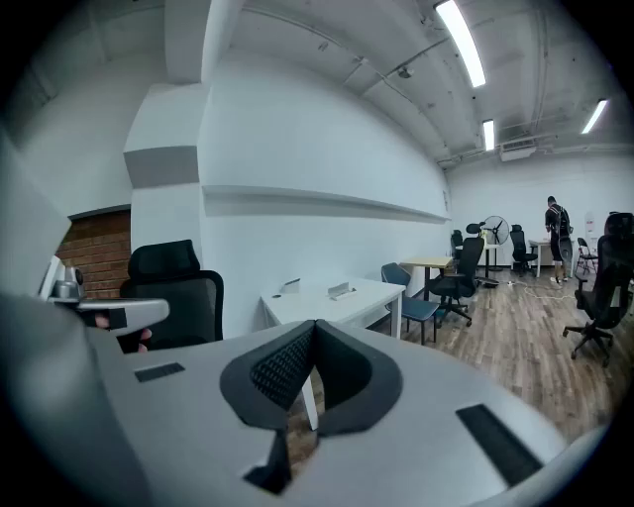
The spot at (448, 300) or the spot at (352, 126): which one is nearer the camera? the spot at (352, 126)
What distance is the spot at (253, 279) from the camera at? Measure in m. 0.843 m
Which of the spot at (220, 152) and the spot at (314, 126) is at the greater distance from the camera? the spot at (314, 126)
